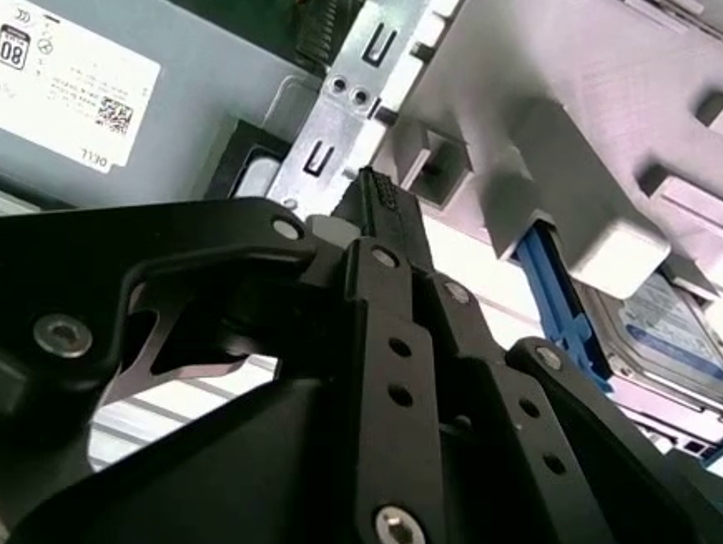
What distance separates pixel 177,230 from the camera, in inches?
approx. 3.9in
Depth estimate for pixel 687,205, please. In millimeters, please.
approx. 379mm
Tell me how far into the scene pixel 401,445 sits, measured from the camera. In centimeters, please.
approx. 7.6cm
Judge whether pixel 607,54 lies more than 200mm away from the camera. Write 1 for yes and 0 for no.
1
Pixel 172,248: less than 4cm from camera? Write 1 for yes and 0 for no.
0
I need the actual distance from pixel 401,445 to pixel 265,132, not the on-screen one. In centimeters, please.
approx. 14.5cm
